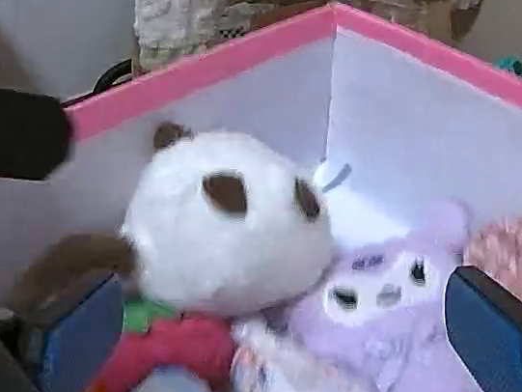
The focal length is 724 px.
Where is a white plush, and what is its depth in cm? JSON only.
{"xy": [230, 225], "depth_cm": 25.5}
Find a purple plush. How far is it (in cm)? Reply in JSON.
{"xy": [394, 307], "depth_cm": 27.3}
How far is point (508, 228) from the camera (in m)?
0.295
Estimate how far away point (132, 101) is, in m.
0.276
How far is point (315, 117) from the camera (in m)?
0.366
